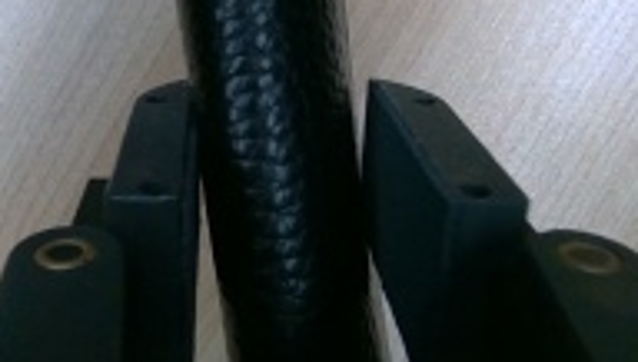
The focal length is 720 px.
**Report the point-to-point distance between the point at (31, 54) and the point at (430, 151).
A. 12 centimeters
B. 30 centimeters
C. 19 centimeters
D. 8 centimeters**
A.

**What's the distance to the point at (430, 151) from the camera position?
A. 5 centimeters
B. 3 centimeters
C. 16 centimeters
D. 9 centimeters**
D.

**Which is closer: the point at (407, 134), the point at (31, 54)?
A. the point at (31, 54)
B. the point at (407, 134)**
B.

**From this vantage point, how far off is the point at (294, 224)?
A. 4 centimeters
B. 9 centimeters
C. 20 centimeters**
B.

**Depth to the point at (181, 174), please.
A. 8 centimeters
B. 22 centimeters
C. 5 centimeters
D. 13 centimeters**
A.

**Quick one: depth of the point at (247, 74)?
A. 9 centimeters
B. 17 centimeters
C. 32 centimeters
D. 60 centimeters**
A.

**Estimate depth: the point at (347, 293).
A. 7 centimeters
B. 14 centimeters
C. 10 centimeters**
C.

